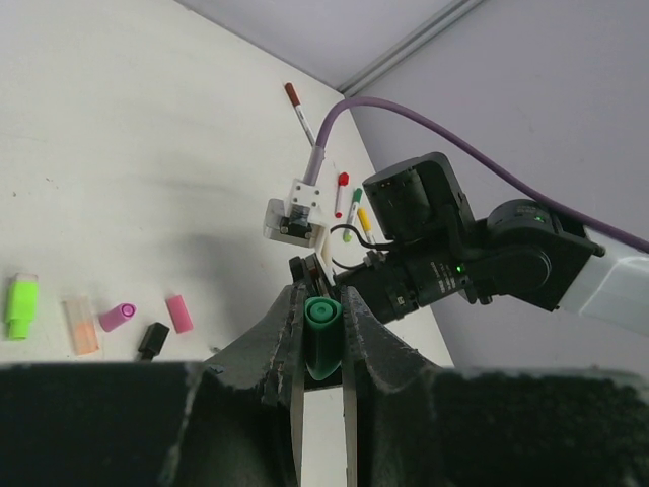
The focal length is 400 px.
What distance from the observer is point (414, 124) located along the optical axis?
813mm

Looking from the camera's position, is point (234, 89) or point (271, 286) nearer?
point (271, 286)

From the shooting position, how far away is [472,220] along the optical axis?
1.063 feet

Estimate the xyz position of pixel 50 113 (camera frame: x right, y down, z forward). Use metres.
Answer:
(-0.222, -0.108, 0.317)

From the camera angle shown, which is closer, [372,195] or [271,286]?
[372,195]

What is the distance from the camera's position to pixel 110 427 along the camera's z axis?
0.031 metres

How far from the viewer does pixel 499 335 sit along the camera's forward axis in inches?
28.85

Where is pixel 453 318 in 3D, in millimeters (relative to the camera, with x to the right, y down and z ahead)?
(252, 138, 777)

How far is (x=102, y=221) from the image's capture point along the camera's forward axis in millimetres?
317

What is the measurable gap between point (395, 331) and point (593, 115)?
18.90 inches

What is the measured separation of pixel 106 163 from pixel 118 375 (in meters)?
0.360

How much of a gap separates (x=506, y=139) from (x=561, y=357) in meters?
0.396

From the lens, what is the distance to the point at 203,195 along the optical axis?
0.415 metres

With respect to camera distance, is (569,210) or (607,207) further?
(607,207)

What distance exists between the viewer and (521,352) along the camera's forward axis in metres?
0.713

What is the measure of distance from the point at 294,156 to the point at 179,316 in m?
0.334

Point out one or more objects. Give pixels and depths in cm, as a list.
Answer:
- dark green pen cap [322, 337]: 11.9 cm

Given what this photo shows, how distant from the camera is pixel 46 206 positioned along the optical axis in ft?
0.941
